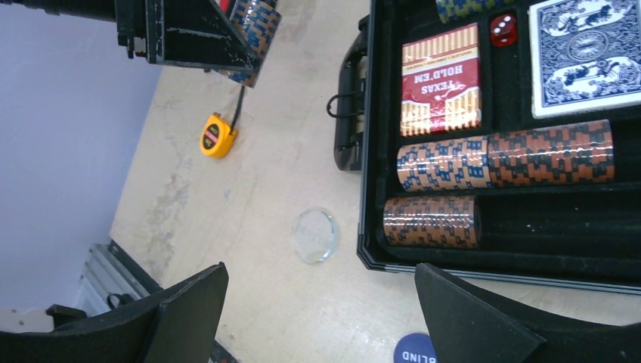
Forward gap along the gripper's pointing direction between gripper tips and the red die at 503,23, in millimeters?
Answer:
roughly 194 millimeters
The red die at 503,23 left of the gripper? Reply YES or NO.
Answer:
NO
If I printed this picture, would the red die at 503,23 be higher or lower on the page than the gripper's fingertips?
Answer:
higher
